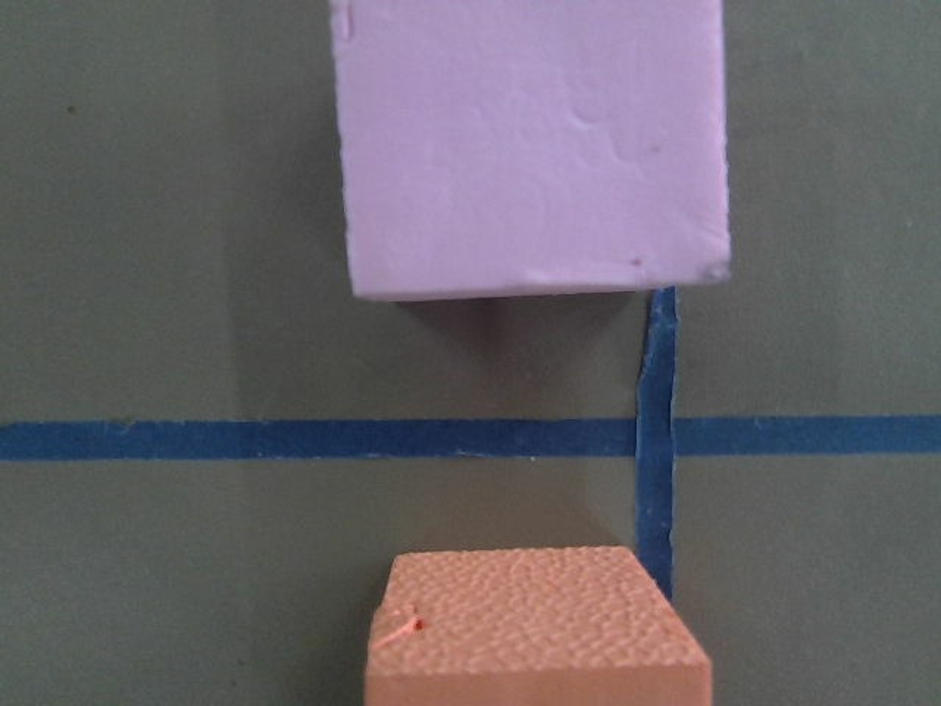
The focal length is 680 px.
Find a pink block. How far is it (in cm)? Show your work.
Pixel: (534, 143)
Edge pixels: (343, 151), (724, 139)
Apparent size = √((724 - 343)² + (151 - 139)²) = 381 px
True size ≈ 6.1 cm
Distance = focal length × true size / apparent size = 680 × 6.1 / 381 = 10.9 cm
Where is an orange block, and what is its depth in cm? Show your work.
Pixel: (510, 625)
Edge pixels: (372, 626), (684, 626)
Apparent size = 684 - 372 = 312 px
True size ≈ 5.8 cm
Distance = focal length × true size / apparent size = 680 × 5.8 / 312 = 12.6 cm
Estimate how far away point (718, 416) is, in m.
0.17
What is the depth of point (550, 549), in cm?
17.4
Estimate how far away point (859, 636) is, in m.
0.18
